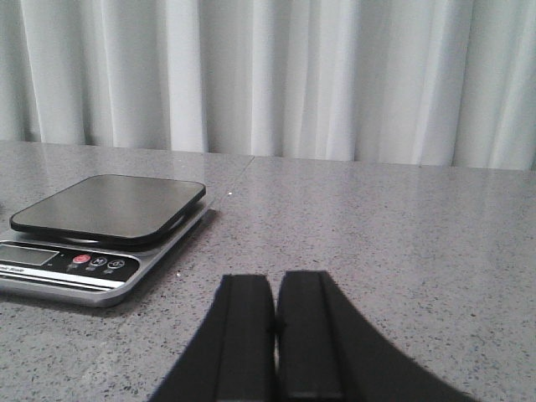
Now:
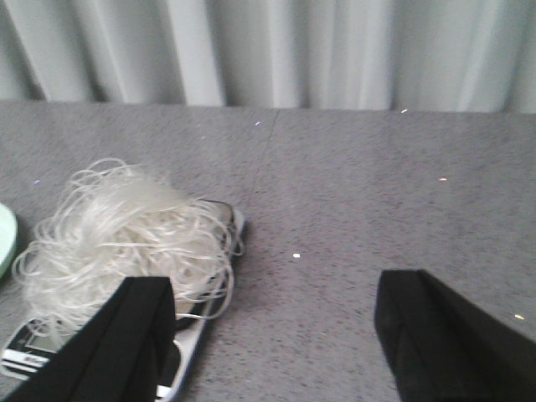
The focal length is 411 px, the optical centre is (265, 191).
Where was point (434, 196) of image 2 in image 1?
[390, 204]
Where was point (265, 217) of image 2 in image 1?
[233, 208]
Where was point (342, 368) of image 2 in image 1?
hidden
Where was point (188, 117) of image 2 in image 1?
[171, 156]
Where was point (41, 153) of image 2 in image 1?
[27, 167]
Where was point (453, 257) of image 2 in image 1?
[406, 236]
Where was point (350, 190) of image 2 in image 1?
[314, 198]
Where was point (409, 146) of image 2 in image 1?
[368, 179]
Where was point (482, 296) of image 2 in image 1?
[433, 257]
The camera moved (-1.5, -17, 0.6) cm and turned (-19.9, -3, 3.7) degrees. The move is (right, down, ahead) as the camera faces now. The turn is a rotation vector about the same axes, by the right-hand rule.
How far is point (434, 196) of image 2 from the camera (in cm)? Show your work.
Match in image 1: (390, 204)
Lens distortion: small
With the camera's turn undone = (390, 204) rotated by (19.9, 3, -3.7) degrees = (418, 46)
Parallax in y = 46 - 196 = -150 px
Pixels from centre = 46 - 191 = -145 px
Depth = (focal length * move down - pixels from centre * move ahead) / parallax = (411 * (-17) - (-145) * 0.6) / (-150) = (-6987 - (-87)) / (-150) = -6900 / (-150) = 46.0 cm
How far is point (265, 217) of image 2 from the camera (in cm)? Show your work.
Match in image 1: (233, 208)
Lens distortion: small
With the camera's turn undone = (233, 208) rotated by (19.9, 3, -3.7) degrees = (250, 63)
Parallax in y = 63 - 217 = -154 px
Pixels from centre = 63 - 191 = -128 px
Depth = (focal length * move down - pixels from centre * move ahead) / parallax = (411 * (-17) - (-128) * 0.6) / (-154) = (-6987 - (-76.8)) / (-154) = -6910.2 / (-154) = 44.9 cm
